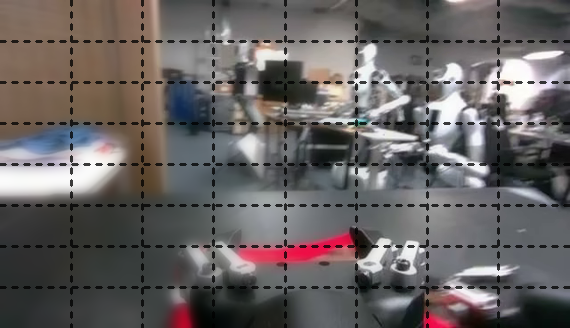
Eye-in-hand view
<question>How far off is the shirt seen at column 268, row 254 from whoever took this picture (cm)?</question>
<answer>43.8</answer>
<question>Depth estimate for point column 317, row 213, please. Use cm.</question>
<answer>59.8</answer>
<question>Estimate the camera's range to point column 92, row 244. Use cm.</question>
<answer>42.9</answer>
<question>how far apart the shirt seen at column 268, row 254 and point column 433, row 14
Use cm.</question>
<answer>747.2</answer>
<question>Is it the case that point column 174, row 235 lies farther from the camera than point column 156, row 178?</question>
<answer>No.</answer>
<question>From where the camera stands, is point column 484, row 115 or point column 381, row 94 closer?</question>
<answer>point column 484, row 115</answer>
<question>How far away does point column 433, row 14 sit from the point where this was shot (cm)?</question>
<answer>627.1</answer>
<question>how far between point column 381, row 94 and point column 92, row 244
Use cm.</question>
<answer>295.7</answer>
